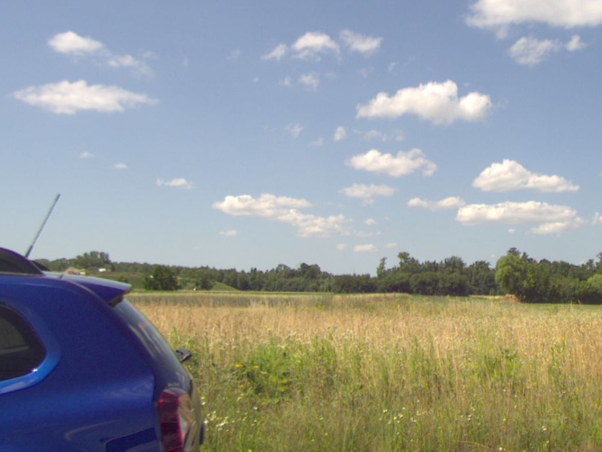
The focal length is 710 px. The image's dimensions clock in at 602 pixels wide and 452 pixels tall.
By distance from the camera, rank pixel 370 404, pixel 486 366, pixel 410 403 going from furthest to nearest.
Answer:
pixel 486 366 > pixel 370 404 > pixel 410 403

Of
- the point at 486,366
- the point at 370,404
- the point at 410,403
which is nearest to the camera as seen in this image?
the point at 410,403

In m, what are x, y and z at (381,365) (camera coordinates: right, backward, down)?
(0.97, -8.29, 1.59)

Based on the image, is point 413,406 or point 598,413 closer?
point 413,406

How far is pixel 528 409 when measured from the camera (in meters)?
6.85

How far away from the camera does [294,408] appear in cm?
659

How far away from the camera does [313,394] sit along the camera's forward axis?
7.07 m

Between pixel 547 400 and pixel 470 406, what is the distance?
3.73 feet

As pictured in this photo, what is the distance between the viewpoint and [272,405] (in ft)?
23.8

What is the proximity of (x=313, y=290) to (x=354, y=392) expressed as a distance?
2576 cm

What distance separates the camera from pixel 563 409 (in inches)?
276

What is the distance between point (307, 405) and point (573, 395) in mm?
3047

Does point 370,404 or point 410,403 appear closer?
point 410,403

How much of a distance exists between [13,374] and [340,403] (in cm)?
523

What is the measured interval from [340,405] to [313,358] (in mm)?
1300

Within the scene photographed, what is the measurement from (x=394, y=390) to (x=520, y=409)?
144cm

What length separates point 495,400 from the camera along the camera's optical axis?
7004 mm

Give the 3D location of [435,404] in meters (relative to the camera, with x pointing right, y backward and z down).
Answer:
(1.50, -7.60, 1.89)

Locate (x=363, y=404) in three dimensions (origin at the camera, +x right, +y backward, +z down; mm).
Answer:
(648, -7071, 1734)

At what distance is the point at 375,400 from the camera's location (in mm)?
7121

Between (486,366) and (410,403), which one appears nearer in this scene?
(410,403)

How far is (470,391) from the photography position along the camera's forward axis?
701 centimetres

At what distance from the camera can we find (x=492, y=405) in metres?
6.84
